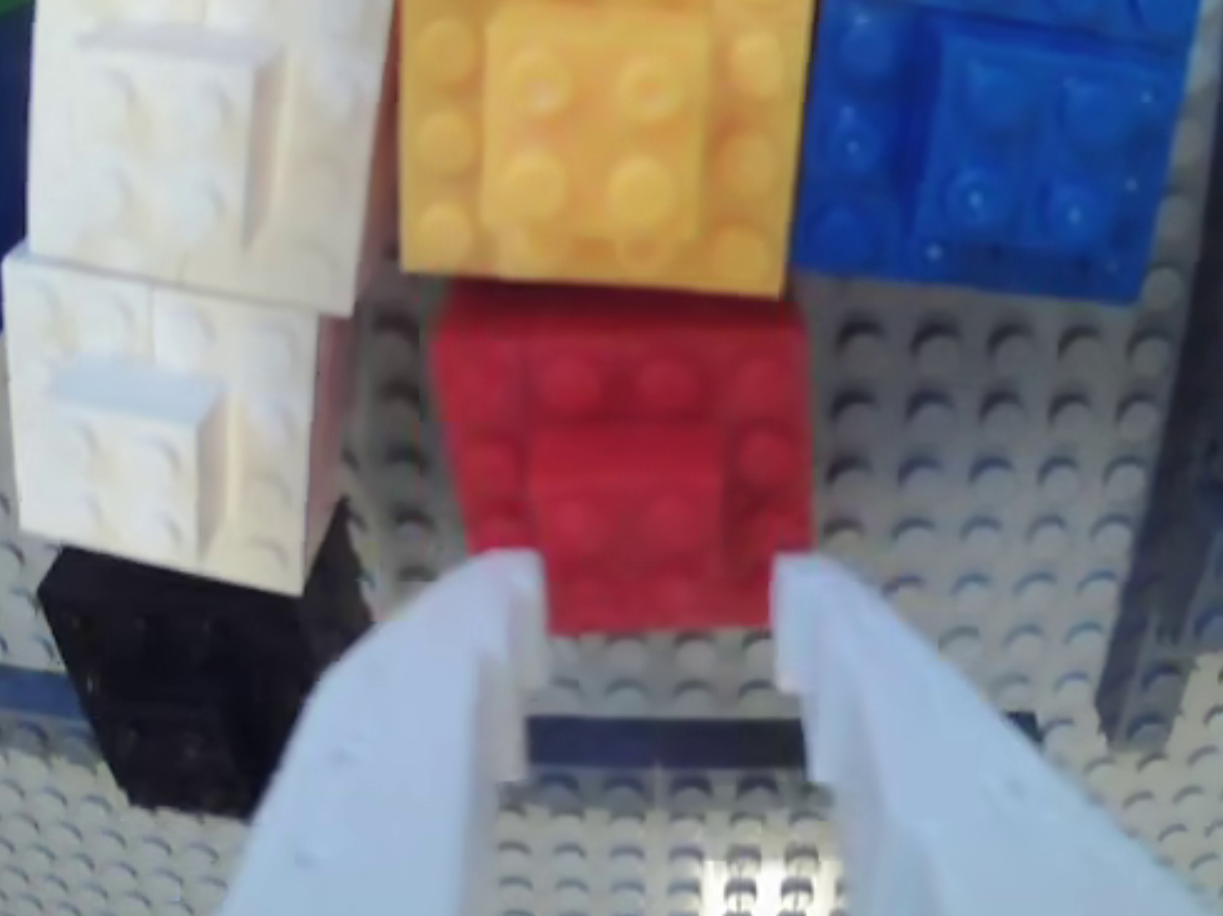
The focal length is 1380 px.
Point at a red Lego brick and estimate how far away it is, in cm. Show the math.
Position in the image: (625, 425)
Edges: (450, 458), (809, 458)
Size in the image = 809 - 450 = 359 px
Actual size ≈ 3.2 cm
Distance from the camera = focal length * actual size / size in the image = 1380 * 3.2 / 359 = 12.3 cm
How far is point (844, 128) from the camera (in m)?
0.11
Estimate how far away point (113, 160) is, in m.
0.11
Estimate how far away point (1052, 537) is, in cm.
15.1
